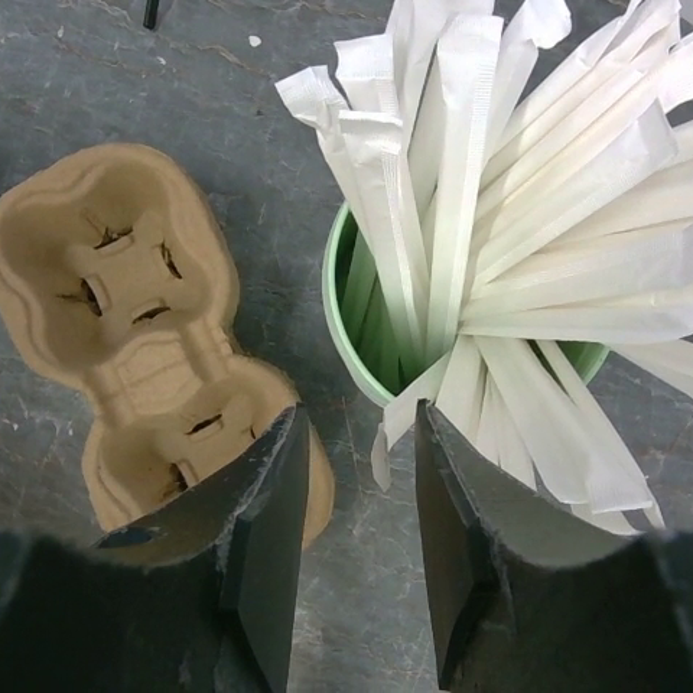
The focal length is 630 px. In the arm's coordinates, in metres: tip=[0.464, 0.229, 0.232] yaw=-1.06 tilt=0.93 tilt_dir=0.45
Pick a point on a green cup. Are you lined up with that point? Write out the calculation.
Green cup: at (381, 383)
Spot straight below the gripper: (338, 392)
Error right in the image ≈ 0.011 m
Error up in the image ≈ 0.008 m
Image right, in the arm's axes = (cos(yaw), sin(yaw)) = (cos(-1.06), sin(-1.06)) = (0.489, -0.872)
Image up, in the arm's axes = (-sin(yaw), cos(yaw)) = (0.872, 0.489)
Move = error right * image right + error up * image up = 0.011 * (0.489, -0.872) + 0.008 * (0.872, 0.489) = (0.012, -0.006) m
Target = tip + move = (0.464, 0.229) + (0.012, -0.006) = (0.476, 0.223) m
Length of the move = sqrt(0.012^2 + (-0.006)^2) = 0.013 m
Lined up (within 0.02 m)? 0.013 < 0.02, so yes
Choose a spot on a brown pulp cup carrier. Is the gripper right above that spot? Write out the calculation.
Brown pulp cup carrier: at (104, 259)
Spot straight below the gripper: (338, 392)
Error right in the image ≈ -0.124 m
Error up in the image ≈ 0.071 m
Image right, in the arm's axes = (cos(yaw), sin(yaw)) = (cos(-1.06), sin(-1.06)) = (0.489, -0.872)
Image up, in the arm's axes = (-sin(yaw), cos(yaw)) = (0.872, 0.489)
Move = error right * image right + error up * image up = -0.124 * (0.489, -0.872) + 0.071 * (0.872, 0.489) = (0.001, 0.143) m
Target = tip + move = (0.464, 0.229) + (0.001, 0.143) = (0.465, 0.372) m
Length of the move = sqrt(0.001^2 + 0.143^2) = 0.143 m
Lined up (within 0.02 m)? 0.143 >= 0.02, so no
